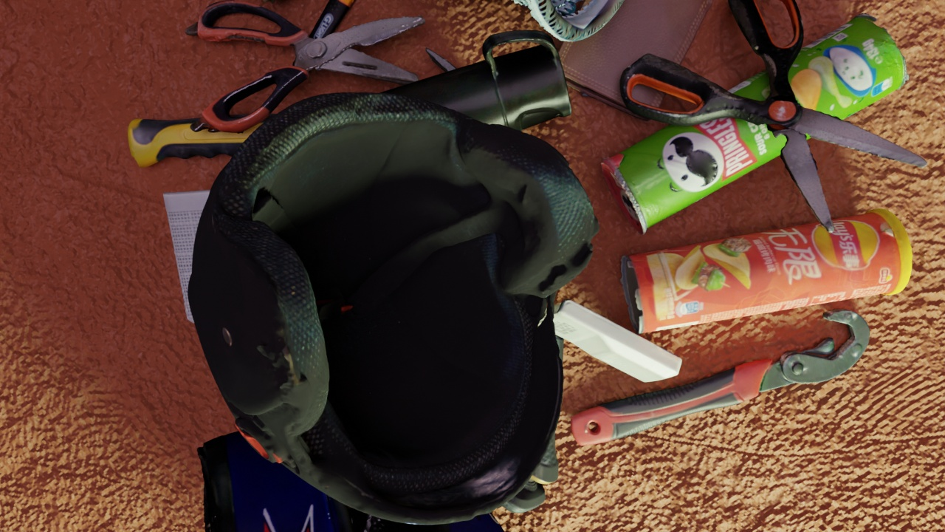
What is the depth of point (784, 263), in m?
0.53
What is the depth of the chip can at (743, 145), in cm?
55.7
